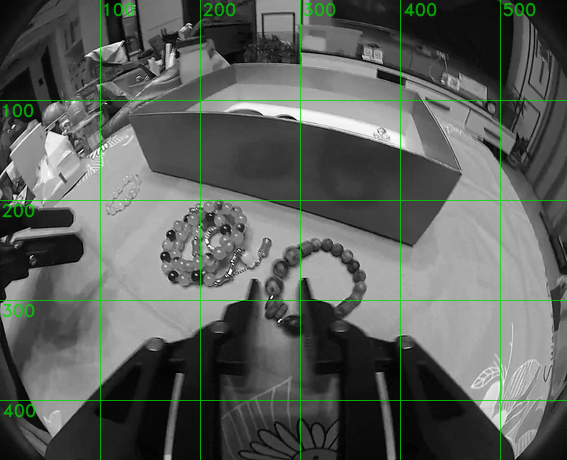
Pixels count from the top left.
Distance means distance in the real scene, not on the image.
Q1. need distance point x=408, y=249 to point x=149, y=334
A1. Approx. 0.192 metres.

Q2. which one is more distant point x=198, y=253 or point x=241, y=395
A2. Point x=198, y=253.

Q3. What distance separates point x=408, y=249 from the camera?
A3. Approx. 0.146 metres.

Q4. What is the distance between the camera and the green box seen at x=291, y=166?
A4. Approx. 0.139 metres.

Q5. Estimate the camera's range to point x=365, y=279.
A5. Approx. 0.133 metres.

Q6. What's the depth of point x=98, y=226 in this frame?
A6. Approx. 0.162 metres.

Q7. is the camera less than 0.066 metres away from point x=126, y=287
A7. No.

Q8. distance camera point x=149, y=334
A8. Approx. 0.108 metres.

